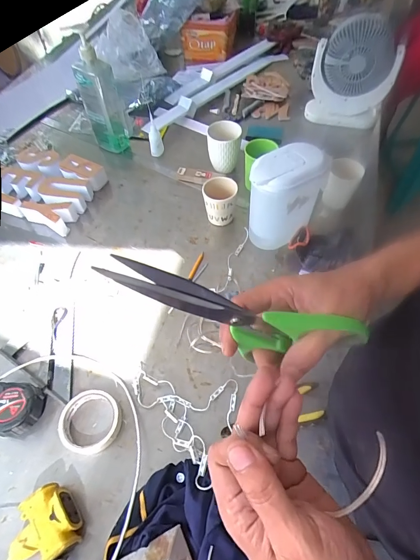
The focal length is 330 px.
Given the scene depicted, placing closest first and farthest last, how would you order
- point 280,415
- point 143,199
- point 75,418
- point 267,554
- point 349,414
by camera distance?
point 267,554 → point 280,415 → point 349,414 → point 75,418 → point 143,199

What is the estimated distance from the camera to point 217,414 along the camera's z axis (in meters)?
0.535

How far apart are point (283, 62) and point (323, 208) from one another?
86.2 centimetres

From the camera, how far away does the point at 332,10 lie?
4.400ft

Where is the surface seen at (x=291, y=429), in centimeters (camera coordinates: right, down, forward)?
(5.8, 10.7, 24.1)

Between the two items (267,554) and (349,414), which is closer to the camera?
(267,554)

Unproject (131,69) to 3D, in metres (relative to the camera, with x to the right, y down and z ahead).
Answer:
(-0.299, -0.800, 1.275)

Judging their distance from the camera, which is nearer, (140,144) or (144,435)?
(144,435)

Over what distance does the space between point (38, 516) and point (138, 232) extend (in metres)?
0.551

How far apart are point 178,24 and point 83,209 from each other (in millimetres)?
1034

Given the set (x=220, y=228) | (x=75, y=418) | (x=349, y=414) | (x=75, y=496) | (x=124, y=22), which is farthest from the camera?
(x=124, y=22)

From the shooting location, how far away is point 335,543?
0.186 m

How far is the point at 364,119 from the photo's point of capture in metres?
0.990

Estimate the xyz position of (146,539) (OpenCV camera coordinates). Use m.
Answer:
(-0.079, 0.322, 0.416)

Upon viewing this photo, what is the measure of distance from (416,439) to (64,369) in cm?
52.8

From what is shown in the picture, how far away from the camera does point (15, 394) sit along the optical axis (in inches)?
21.17

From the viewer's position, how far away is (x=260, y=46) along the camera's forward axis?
49.17 inches

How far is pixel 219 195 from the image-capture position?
2.417ft

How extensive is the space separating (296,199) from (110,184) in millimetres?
540

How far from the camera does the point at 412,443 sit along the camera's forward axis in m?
0.295

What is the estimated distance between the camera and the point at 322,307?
0.909ft

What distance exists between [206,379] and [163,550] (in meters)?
0.234

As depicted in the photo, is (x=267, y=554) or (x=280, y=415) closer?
(x=267, y=554)
